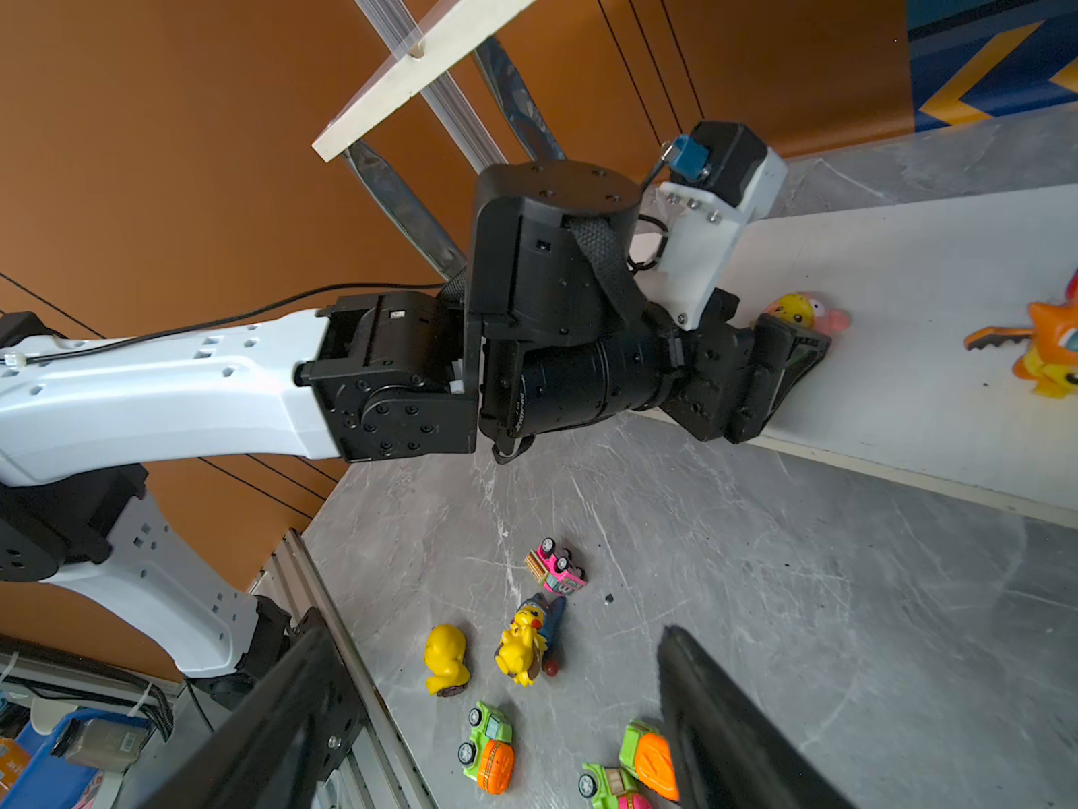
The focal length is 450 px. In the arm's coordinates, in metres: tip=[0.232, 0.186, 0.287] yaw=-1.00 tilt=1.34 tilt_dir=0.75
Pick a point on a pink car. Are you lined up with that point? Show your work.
Pink car: at (560, 577)
Going straight down, the gripper lands at: (792, 805)
Gap right in the image: about -0.111 m
Gap up in the image: about 0.143 m
Image right, in the arm's axes = (cos(yaw), sin(yaw)) = (cos(-1.00), sin(-1.00)) = (0.540, -0.841)
Image up, in the arm's axes = (-sin(yaw), cos(yaw)) = (0.841, 0.540)
Move = gap right * image right + gap up * image up = -0.111 * (0.540, -0.841) + 0.143 * (0.841, 0.540) = (0.060, 0.171) m
Target = tip + move = (0.232, 0.186) + (0.060, 0.171) = (0.292, 0.357) m
Length of the move = sqrt(0.060^2 + 0.171^2) = 0.181 m
Lined up (within 0.02 m)? 0.181 >= 0.02, so no
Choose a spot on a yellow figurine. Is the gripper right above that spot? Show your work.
Yellow figurine: at (444, 650)
Going straight down, the gripper lands at: (792, 805)
Gap right in the image: about -0.238 m
Gap up in the image: about 0.116 m
Image right, in the arm's axes = (cos(yaw), sin(yaw)) = (cos(-1.00), sin(-1.00)) = (0.540, -0.841)
Image up, in the arm's axes = (-sin(yaw), cos(yaw)) = (0.841, 0.540)
Move = gap right * image right + gap up * image up = -0.238 * (0.540, -0.841) + 0.116 * (0.841, 0.540) = (-0.031, 0.263) m
Target = tip + move = (0.232, 0.186) + (-0.031, 0.263) = (0.201, 0.449) m
Length of the move = sqrt((-0.031)^2 + 0.263^2) = 0.265 m
Lined up (within 0.02 m)? 0.265 >= 0.02, so no
